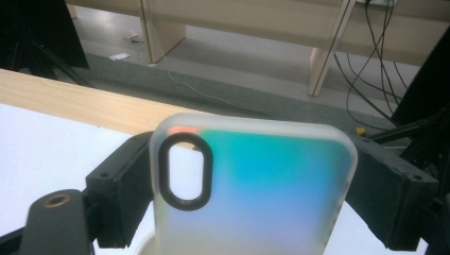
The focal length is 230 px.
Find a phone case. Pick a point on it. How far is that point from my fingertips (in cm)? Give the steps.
Where the fingertips would meet: at (243, 141), depth ~ 11.2 cm
Phone case: at (278, 166), depth ~ 7.8 cm
Forward = object depth - fingertip depth = 7.8 - 11.2 = -3.4 cm
Right of the fingertips ~ 0.9 cm
Down from the fingertips ~ 0.6 cm
Straight-line distance = sqrt(forward**2 + right**2 + down**2) = sqrt((-3.4)**2 + 0.9**2 + 0.6**2) = 3.6 cm
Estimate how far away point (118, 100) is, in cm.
39.3
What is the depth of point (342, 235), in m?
0.233
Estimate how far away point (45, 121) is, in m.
0.319
